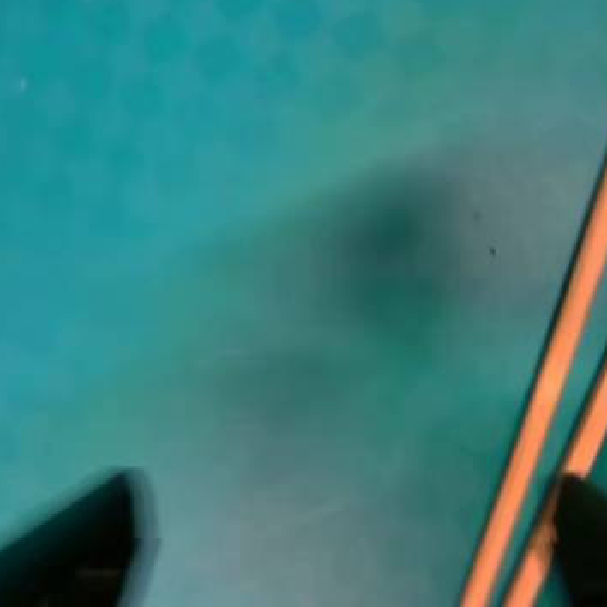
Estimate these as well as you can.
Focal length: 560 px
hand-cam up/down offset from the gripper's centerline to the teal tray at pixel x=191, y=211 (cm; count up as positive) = 2.6
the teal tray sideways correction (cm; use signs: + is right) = -4.5
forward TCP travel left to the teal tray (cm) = 8.6
